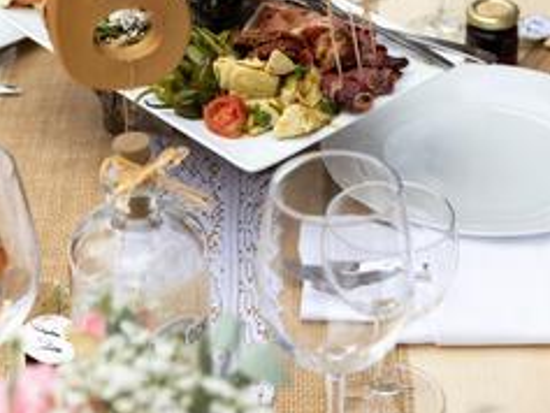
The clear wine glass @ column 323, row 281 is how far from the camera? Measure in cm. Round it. 164
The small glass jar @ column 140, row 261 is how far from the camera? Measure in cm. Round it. 172
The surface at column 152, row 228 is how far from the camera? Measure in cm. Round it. 176
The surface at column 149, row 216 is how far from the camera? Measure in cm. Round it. 177
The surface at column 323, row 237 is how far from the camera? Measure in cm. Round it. 165
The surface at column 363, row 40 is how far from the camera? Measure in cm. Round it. 205
